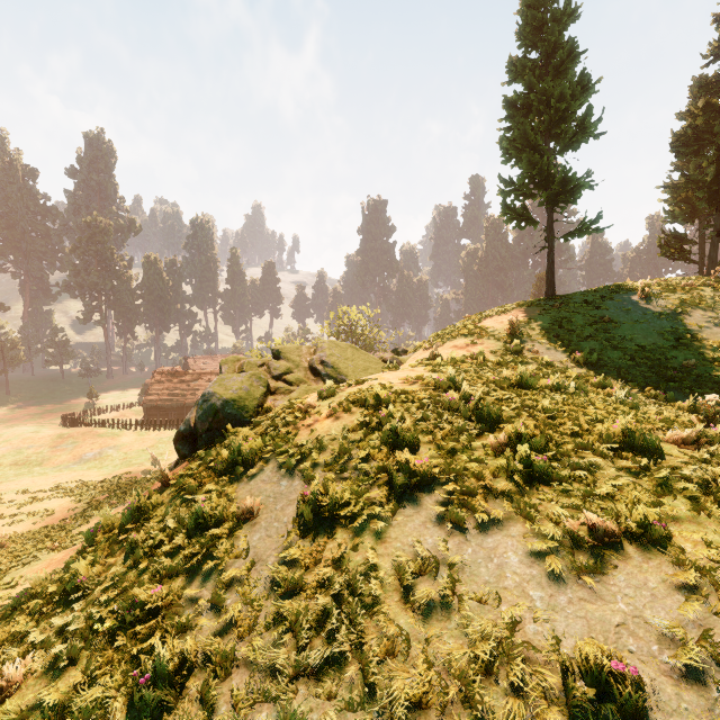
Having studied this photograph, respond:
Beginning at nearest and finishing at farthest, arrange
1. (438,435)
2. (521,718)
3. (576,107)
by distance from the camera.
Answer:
(521,718)
(438,435)
(576,107)

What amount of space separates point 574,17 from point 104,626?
2768cm

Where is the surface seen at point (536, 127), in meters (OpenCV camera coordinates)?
(8.45, -11.15, 17.28)

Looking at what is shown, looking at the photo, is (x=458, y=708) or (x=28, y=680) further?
(x=28, y=680)

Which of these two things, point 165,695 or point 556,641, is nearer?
point 556,641

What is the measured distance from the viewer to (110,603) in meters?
4.78

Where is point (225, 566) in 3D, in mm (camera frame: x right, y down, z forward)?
(-1732, 2659, 4637)

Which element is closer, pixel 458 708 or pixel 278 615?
pixel 458 708

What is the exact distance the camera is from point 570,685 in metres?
2.58

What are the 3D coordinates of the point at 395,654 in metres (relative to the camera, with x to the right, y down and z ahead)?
(0.32, 2.62, 3.21)

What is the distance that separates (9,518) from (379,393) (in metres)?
28.4

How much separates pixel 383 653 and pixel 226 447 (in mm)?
5896

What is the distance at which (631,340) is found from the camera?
13.0 m

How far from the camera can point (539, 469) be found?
4.73 meters

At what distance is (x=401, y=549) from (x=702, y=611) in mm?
2645

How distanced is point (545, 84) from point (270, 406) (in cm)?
1909

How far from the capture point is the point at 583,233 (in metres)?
18.0

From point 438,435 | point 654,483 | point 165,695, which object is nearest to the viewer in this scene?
point 165,695

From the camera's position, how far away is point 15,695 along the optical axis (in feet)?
13.6

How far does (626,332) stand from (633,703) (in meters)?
14.2

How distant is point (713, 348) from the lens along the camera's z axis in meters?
12.1

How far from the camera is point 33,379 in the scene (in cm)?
7475

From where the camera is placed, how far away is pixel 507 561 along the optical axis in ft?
12.3
